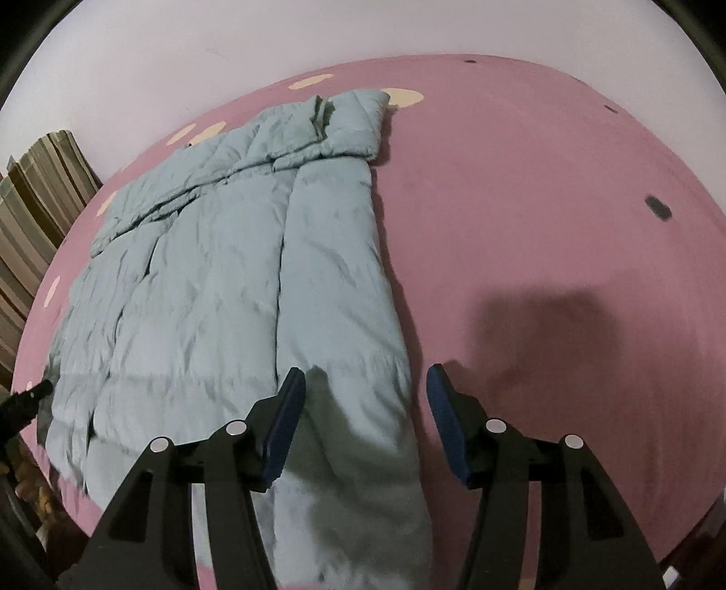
Give the depth of the spot at pixel (535, 319) relative to the camera.
Roughly 13.4cm
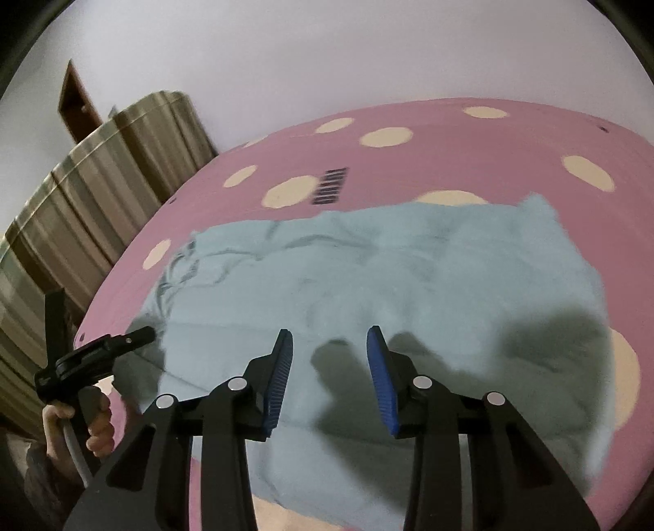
Give the depth of the spot at pixel (349, 156) relative to the camera.
Roughly 41.9cm
